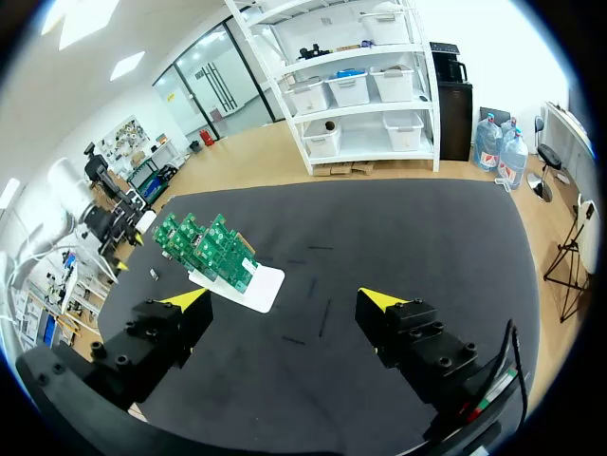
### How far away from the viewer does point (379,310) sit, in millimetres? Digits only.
82

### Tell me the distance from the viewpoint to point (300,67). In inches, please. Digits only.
42.2

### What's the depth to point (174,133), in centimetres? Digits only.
420.3

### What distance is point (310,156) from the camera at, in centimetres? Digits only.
172.5

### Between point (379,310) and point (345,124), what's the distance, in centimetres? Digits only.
204.4

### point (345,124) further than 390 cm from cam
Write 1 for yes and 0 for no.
0

